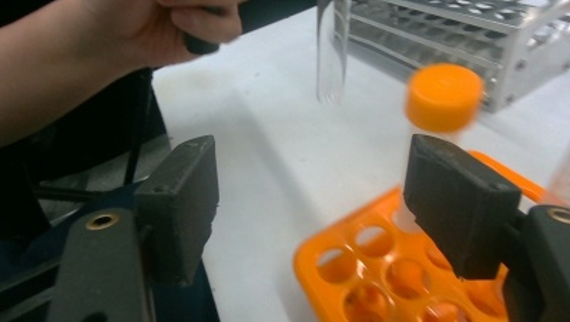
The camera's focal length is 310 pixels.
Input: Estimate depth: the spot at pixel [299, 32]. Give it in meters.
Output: It's about 0.468 m away.
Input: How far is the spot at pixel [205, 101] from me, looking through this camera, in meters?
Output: Approximately 0.383 m.
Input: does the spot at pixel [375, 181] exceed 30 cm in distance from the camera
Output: No.
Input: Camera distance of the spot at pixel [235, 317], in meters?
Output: The spot at pixel [235, 317] sits about 0.187 m away.
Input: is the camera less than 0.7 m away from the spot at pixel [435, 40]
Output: Yes.
